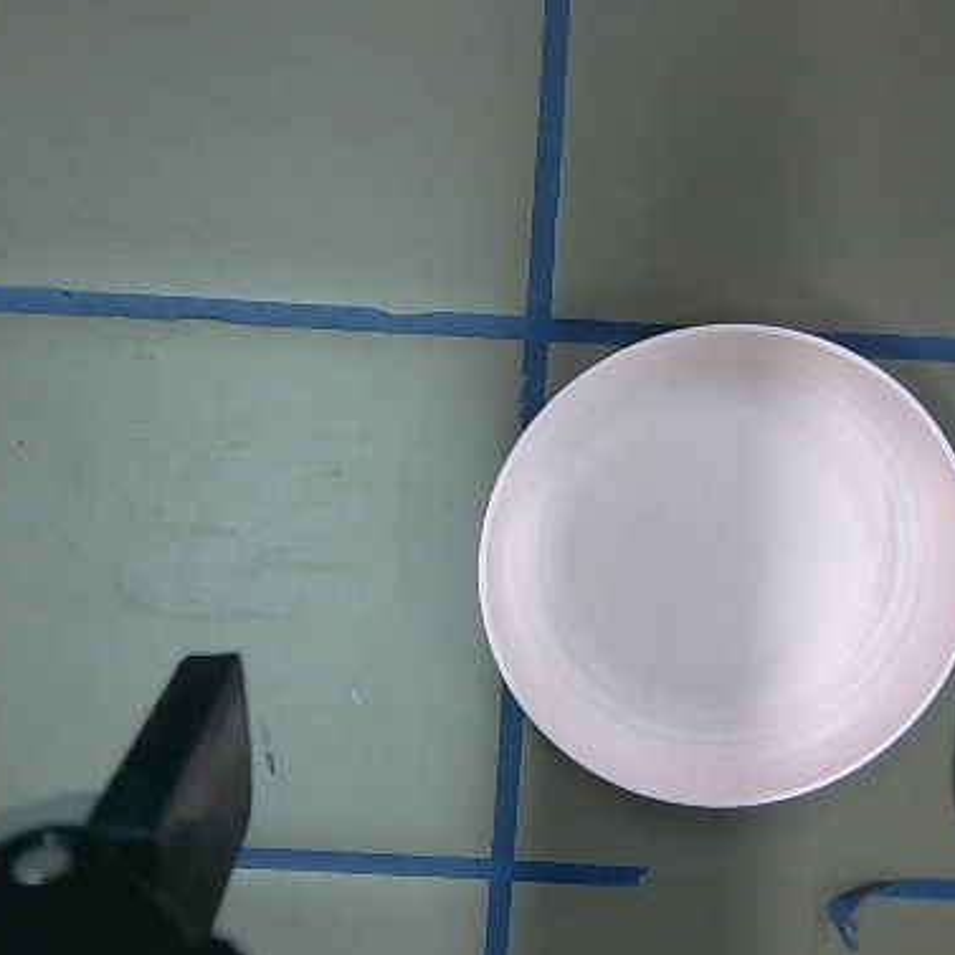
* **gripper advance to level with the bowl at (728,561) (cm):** 32.1
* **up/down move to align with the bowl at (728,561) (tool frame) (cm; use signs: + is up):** -9.7
